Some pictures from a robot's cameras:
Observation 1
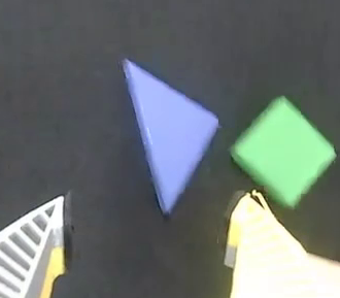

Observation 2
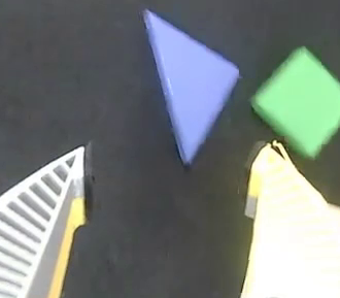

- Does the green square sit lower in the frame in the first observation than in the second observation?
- Yes.
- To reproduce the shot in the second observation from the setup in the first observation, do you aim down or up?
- Down.
